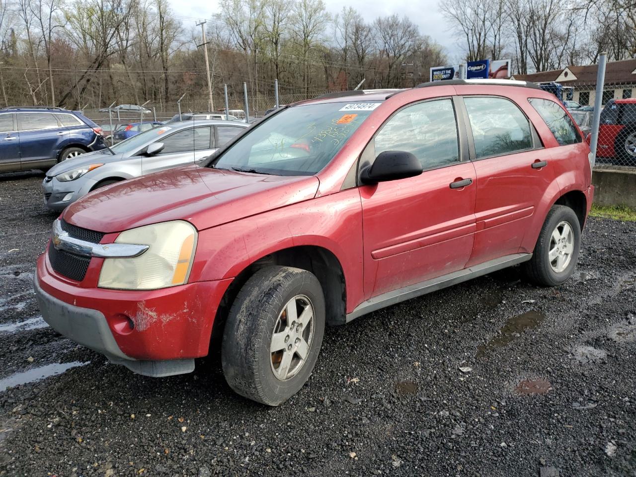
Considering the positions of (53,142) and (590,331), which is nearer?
(590,331)

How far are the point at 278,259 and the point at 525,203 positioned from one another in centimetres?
219

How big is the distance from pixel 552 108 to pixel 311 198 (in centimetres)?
284

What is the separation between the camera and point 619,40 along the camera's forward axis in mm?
51906

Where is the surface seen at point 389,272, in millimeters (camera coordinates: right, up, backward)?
(460, -216, -3291)

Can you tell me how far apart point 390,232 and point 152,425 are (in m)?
1.77

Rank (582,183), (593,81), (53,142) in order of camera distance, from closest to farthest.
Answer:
1. (582,183)
2. (53,142)
3. (593,81)

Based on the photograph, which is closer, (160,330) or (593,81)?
(160,330)

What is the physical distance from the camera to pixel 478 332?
150 inches

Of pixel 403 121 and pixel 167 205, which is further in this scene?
pixel 403 121

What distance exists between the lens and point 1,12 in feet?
123

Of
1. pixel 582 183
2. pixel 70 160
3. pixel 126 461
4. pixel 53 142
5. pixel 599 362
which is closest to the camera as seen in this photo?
pixel 126 461

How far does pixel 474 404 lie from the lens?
288cm

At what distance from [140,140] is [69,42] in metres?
42.5

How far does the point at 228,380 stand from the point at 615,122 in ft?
37.4

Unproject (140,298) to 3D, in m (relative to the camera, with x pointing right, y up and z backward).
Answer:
(-0.84, -0.29, -2.41)

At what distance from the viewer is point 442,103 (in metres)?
3.72

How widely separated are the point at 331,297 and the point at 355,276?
204 millimetres

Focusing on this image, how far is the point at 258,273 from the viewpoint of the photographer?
2766mm

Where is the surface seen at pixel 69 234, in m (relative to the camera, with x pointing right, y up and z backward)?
(-1.37, 0.02, -2.81)

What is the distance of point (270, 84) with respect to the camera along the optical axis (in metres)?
56.2

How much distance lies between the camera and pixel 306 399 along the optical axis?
9.75ft

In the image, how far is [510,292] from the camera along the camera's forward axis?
4609 mm
